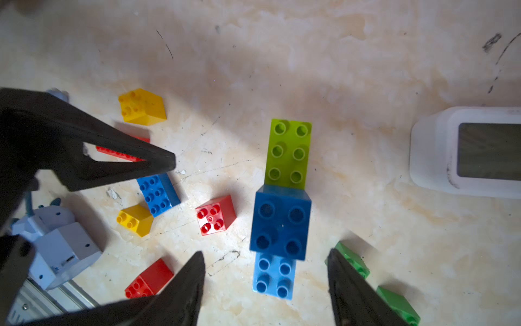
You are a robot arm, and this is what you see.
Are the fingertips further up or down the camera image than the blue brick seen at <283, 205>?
Down
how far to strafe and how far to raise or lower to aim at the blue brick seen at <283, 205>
Right by 11 mm, then up by 21 mm
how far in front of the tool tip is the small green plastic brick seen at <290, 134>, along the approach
Approximately 70 mm
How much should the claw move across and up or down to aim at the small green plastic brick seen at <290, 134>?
Right by 20 mm, then up by 42 mm
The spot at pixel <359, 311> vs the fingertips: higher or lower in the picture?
Lower
